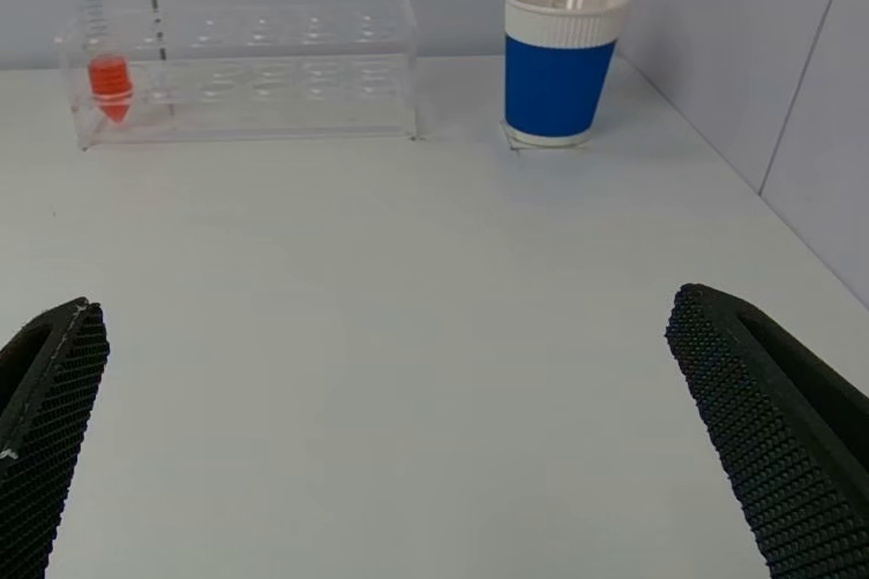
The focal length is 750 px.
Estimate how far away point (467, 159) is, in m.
0.492
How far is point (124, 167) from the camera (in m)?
0.497
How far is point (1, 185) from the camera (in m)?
0.481
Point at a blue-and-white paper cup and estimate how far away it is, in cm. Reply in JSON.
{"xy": [557, 38], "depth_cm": 45.0}
